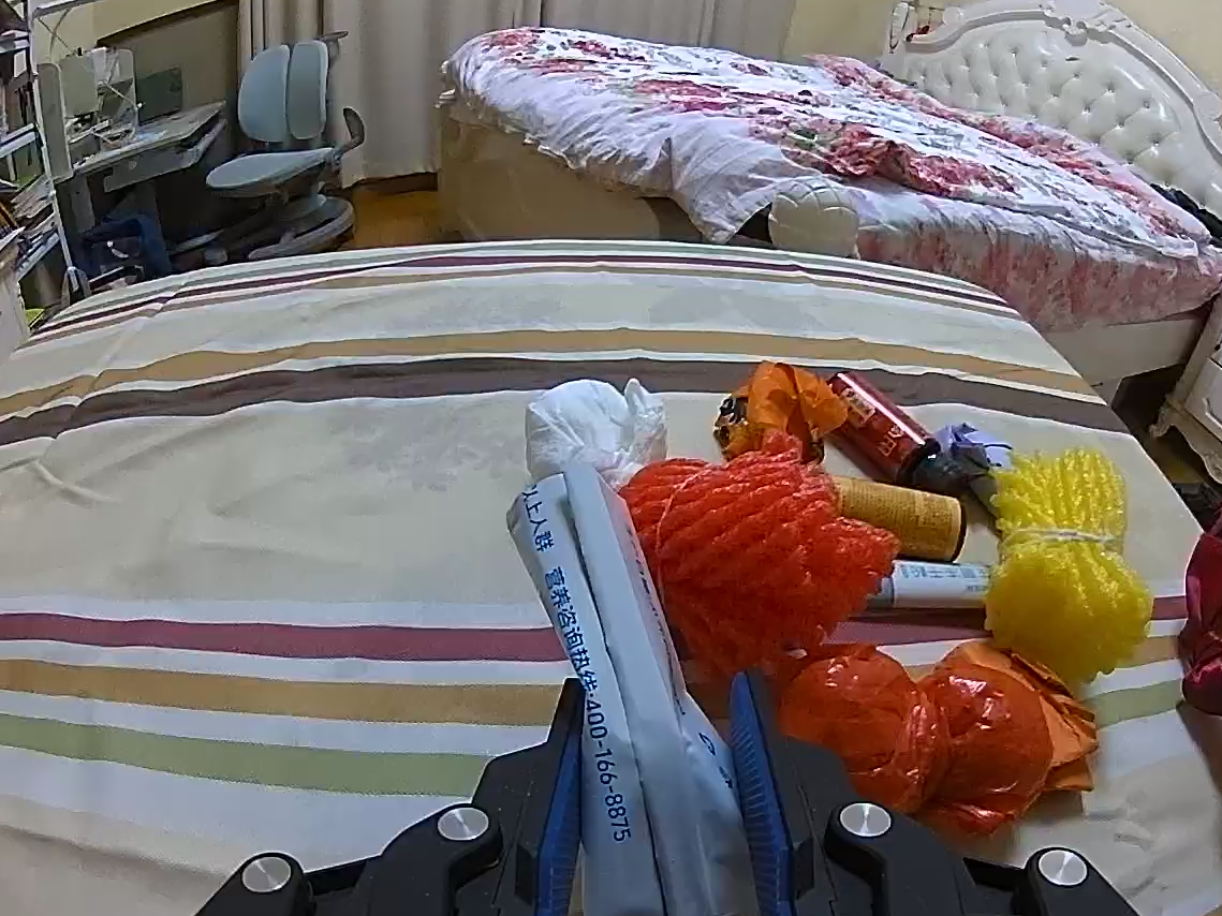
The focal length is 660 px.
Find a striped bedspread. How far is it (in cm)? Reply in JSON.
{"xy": [196, 601], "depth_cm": 17.8}
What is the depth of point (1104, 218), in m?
0.96
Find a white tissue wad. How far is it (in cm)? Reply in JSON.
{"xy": [601, 427], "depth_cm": 20.7}
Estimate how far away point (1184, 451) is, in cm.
155.9
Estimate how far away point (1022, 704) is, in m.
0.14
